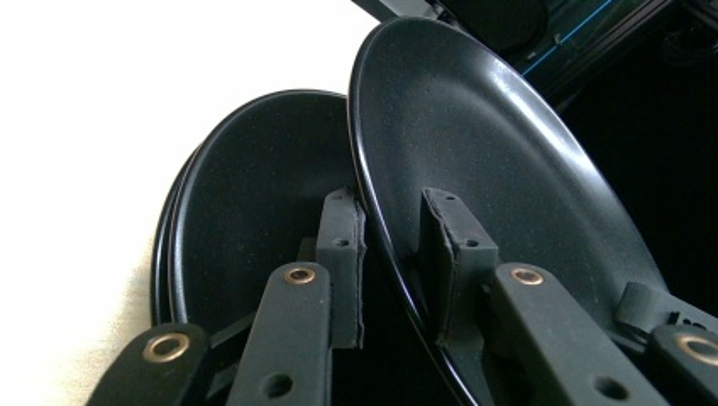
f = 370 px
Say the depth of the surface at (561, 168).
230 mm.
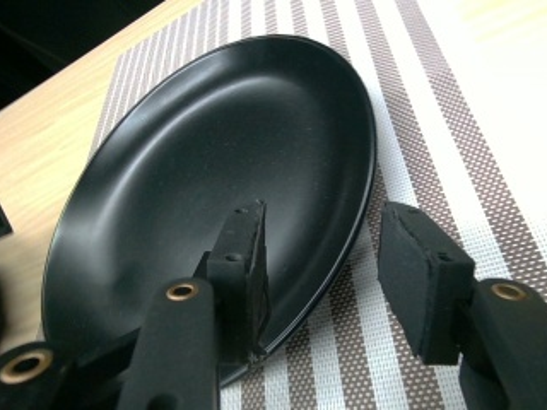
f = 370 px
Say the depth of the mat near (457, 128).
162 mm.
